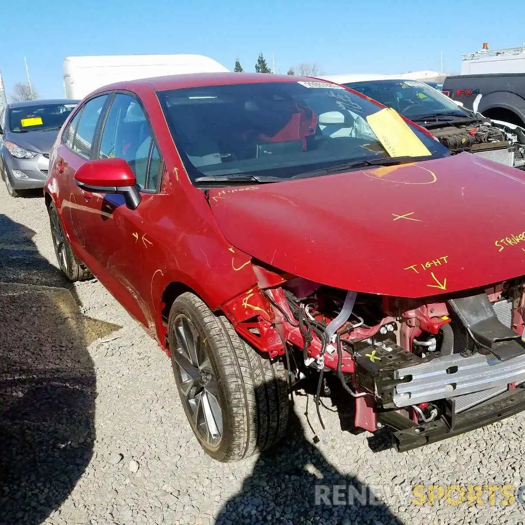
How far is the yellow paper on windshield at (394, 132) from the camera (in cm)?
326.2
